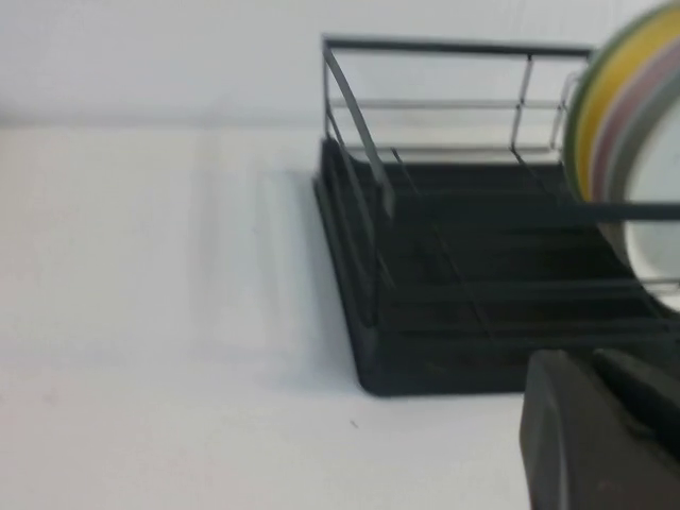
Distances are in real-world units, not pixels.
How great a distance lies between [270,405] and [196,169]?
287mm

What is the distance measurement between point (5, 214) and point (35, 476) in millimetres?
268

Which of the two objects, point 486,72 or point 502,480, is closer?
point 502,480

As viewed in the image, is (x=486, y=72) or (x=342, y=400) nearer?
(x=342, y=400)

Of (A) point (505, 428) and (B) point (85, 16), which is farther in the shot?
(B) point (85, 16)

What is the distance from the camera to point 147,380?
405 mm

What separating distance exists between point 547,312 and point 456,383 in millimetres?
98

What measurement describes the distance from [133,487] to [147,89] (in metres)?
0.41

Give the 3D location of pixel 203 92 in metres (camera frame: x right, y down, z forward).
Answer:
(-0.136, -0.165, 0.637)

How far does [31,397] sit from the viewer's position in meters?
0.39

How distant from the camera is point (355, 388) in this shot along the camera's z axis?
0.42 metres

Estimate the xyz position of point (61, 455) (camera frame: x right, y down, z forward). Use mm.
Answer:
(-154, 107, 358)

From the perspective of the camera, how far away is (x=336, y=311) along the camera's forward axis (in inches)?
18.63

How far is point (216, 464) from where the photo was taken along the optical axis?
361mm

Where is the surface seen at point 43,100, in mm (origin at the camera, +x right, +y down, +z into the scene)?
(-285, -154, 622)

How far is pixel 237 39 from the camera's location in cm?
61.5

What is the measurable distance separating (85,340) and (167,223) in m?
0.14

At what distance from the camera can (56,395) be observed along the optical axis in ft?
1.28

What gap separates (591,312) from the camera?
18.12 inches

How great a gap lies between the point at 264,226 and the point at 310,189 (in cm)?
6.7

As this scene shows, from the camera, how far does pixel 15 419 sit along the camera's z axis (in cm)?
37.5
